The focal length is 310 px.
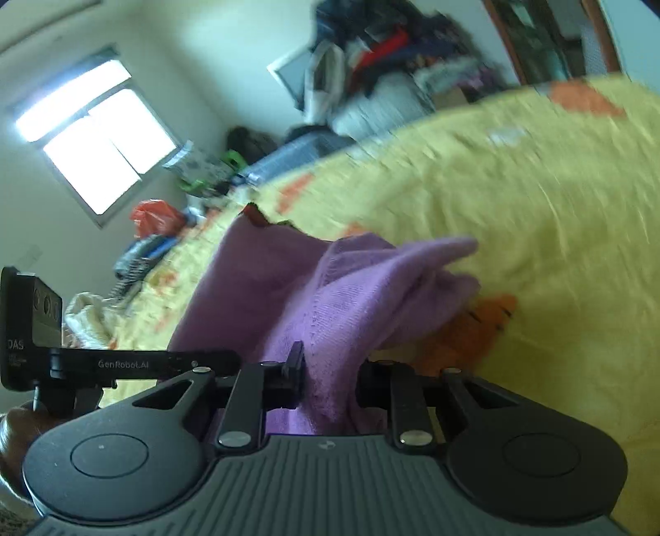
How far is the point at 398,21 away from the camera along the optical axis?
4.146 ft

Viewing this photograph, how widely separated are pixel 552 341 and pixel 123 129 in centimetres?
302.6

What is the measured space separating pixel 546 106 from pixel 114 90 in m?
3.169

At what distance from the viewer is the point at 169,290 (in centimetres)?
69.6

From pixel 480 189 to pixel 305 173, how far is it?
502mm

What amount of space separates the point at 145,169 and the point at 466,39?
2.676 meters

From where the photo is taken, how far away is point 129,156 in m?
2.109

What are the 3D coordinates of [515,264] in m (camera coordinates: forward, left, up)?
(0.207, -0.145, 0.010)

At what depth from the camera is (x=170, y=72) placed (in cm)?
235.5

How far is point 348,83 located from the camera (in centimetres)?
161.4

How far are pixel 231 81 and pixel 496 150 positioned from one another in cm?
294.1

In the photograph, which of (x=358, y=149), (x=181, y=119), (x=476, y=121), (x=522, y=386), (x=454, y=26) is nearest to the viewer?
(x=522, y=386)

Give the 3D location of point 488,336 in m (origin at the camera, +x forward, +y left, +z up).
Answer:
(0.182, -0.106, -0.040)

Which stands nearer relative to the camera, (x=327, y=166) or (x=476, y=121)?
(x=476, y=121)

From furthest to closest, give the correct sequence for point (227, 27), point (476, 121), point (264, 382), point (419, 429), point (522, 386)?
point (227, 27), point (476, 121), point (522, 386), point (264, 382), point (419, 429)

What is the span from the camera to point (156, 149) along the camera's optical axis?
230.5 centimetres

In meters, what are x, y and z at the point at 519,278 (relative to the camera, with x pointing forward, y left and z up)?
(0.198, -0.142, -0.002)

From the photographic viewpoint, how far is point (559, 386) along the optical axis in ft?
0.431

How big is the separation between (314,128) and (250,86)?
43.02 inches

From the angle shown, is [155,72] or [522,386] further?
[155,72]

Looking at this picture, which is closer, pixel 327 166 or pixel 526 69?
pixel 327 166

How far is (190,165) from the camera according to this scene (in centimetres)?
235.7

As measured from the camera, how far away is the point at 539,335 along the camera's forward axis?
0.160m
